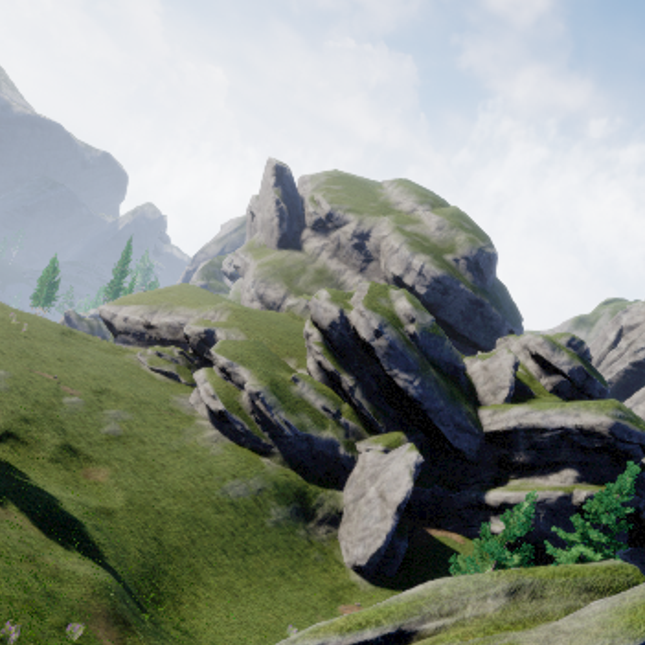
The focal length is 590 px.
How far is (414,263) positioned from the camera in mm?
70054

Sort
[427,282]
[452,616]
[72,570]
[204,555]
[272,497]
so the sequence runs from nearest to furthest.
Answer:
[452,616] → [72,570] → [204,555] → [272,497] → [427,282]

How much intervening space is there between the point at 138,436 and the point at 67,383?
22.8ft

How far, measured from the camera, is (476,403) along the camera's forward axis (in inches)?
1890

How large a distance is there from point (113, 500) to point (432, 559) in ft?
70.6

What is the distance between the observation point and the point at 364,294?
49507mm

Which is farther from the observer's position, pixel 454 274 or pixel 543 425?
pixel 454 274

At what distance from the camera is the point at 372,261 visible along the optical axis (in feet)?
250

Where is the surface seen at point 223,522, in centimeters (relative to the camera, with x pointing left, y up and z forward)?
(620, -1257, 3533)

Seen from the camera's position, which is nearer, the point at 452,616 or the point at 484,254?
the point at 452,616

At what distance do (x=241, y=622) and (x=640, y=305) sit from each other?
71.9 metres

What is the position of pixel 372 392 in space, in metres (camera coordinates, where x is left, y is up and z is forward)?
(-4.11, -5.97, 48.32)

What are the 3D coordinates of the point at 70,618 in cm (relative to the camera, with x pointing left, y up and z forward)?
(925, -1087, 2028)

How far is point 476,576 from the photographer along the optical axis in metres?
8.58

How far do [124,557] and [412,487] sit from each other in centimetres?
2041

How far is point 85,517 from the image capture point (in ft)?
94.2

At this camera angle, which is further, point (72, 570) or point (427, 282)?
point (427, 282)

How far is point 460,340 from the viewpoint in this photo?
236 ft

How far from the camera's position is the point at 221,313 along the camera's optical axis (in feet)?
198

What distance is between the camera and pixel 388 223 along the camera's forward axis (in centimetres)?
7687

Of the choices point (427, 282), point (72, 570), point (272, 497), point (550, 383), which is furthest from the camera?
point (427, 282)

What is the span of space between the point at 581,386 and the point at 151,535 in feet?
125

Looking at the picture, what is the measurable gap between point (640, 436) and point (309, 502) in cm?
2341
